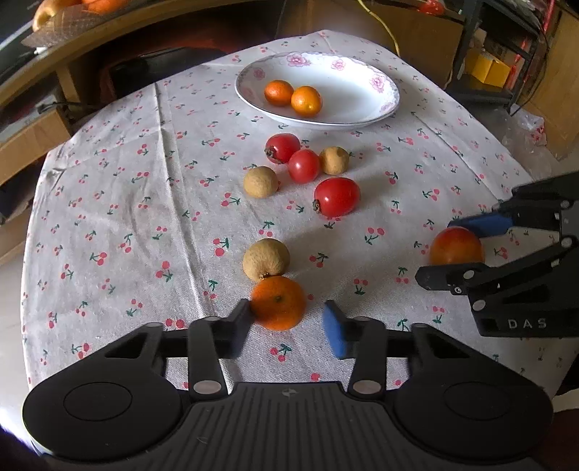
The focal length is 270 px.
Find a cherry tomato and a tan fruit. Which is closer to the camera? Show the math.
Cherry tomato: pixel (336, 196), depth ≈ 18.1 cm
Tan fruit: pixel (266, 259), depth ≈ 15.7 cm
Comparison: 15.7 < 18.1
Closer: tan fruit
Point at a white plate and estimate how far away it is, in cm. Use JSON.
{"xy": [358, 95], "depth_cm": 27.5}
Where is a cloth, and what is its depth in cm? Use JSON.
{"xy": [143, 221], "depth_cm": 19.4}
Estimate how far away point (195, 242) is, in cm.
18.5
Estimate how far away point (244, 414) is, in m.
0.051
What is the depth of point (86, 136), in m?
0.258
